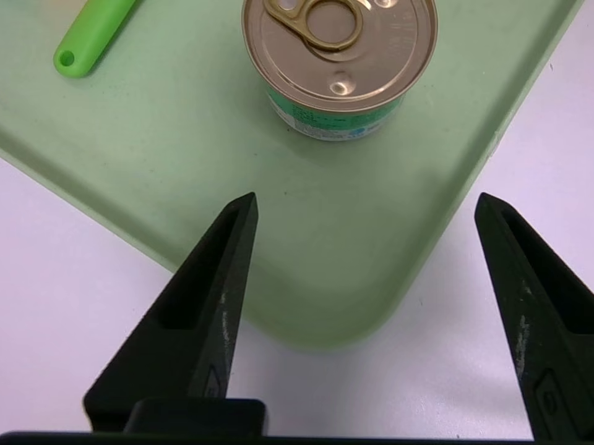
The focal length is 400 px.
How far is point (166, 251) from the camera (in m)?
0.16
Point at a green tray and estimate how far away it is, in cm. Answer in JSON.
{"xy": [151, 138], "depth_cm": 16.8}
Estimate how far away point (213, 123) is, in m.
0.17
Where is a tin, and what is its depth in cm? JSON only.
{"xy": [341, 51], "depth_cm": 12.5}
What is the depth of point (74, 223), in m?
0.17
